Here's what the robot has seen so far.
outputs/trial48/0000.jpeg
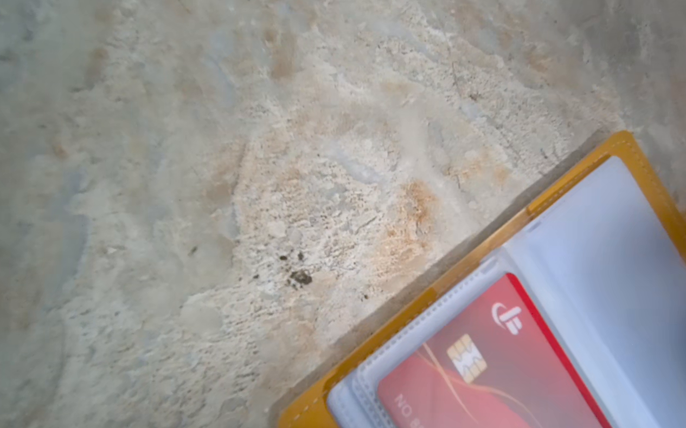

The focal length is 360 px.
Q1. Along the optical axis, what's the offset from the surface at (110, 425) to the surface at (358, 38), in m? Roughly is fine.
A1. Approx. 0.05 m

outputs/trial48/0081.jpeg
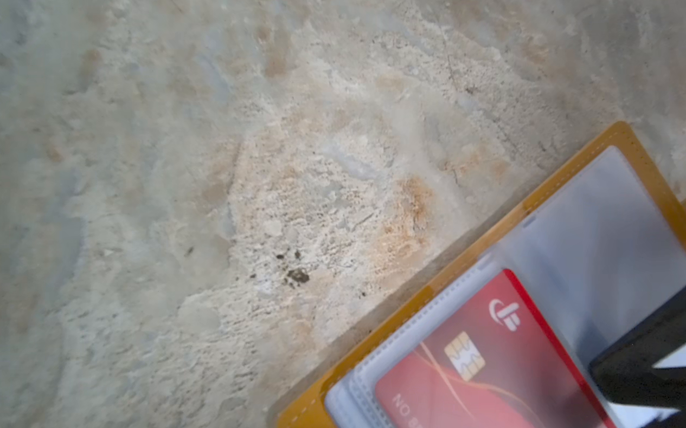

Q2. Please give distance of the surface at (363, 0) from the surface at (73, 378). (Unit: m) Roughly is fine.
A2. Approx. 0.14 m

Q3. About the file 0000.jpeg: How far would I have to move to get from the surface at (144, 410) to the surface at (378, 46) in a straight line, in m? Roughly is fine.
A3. Approx. 0.13 m

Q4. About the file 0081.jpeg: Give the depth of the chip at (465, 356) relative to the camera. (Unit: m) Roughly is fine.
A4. Approx. 0.10 m

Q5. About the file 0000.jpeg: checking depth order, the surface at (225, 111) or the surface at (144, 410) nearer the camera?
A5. The surface at (144, 410)

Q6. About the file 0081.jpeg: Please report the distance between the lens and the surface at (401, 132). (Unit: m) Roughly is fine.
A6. Approx. 0.13 m

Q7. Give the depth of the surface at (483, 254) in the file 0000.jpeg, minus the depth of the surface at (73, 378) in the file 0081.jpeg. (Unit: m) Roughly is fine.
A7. 0.03 m

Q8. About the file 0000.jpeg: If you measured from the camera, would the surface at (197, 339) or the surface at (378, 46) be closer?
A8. The surface at (197, 339)

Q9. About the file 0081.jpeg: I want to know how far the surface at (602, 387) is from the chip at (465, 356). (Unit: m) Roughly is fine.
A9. Approx. 0.05 m

